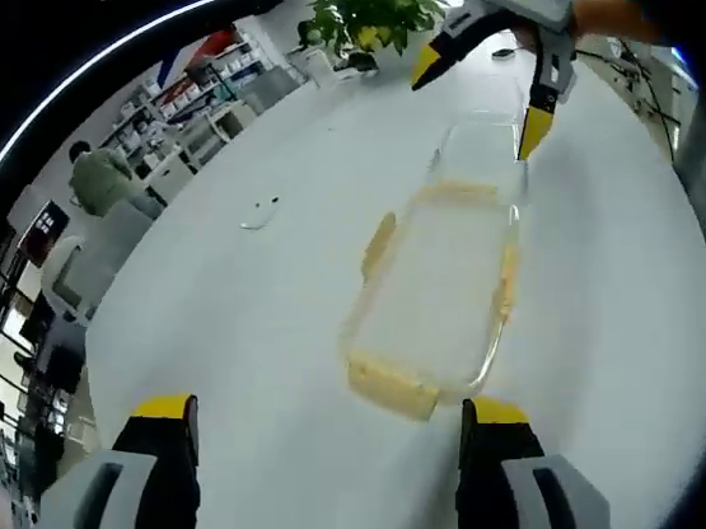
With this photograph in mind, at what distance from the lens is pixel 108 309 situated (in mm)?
498

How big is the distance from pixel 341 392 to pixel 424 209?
0.181m

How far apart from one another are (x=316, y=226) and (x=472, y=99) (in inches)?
14.28

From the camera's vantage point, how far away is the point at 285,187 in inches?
15.65

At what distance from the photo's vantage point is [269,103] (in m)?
1.802

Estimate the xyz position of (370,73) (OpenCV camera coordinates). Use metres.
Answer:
(0.073, -0.640, 0.734)

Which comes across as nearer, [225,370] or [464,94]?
[225,370]

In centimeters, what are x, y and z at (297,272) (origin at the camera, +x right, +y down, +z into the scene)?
(-5.7, 0.8, 26.9)

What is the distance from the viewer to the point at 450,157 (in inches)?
11.48

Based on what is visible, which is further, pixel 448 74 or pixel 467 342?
pixel 448 74

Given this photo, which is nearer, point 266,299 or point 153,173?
point 266,299

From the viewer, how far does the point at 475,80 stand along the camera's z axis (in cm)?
43.1

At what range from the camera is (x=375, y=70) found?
734 mm

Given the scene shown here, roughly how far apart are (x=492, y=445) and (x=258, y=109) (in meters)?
2.236

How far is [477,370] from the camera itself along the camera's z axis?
0.492 feet

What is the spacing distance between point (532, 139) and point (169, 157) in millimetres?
3046

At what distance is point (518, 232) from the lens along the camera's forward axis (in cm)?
19.7

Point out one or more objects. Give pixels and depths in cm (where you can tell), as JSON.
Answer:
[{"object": "clear plastic food container", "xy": [438, 290]}, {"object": "white table", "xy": [221, 342], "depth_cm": 25.1}, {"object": "potted plant", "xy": [369, 12]}]
